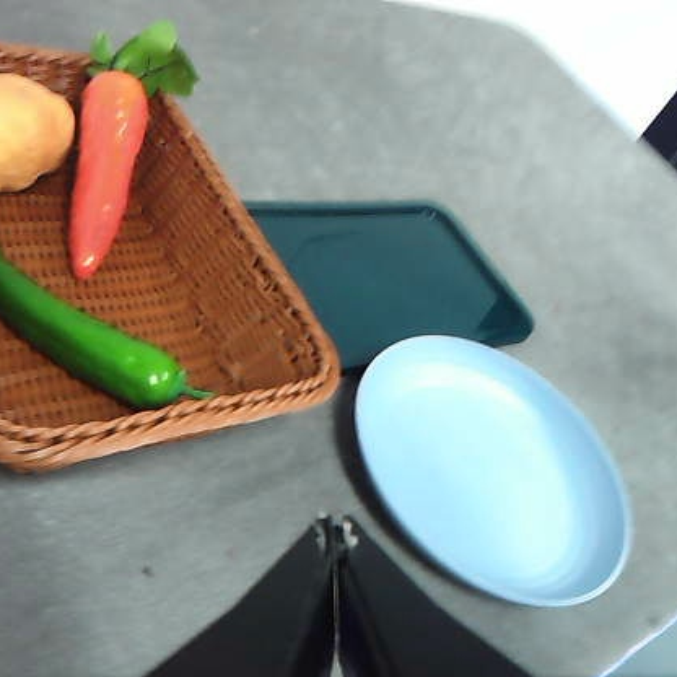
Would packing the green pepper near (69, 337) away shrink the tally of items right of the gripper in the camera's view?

no

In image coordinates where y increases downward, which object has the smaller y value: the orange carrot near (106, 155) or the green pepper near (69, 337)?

the orange carrot

